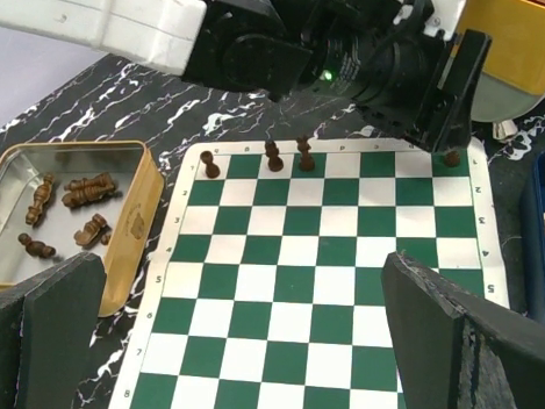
How far away does point <142, 280> sit from the point where this was shot?
Around 50.4 centimeters.
What's the z-distance of point <106, 313> from the camera?
That's 47.9 centimeters.
Along the viewing direction, how far away is point <18, 170>?
59.9 centimeters or so.
Where along the depth axis is point <351, 171>, counting from the camera?
Somewhere near 54.2 centimeters.
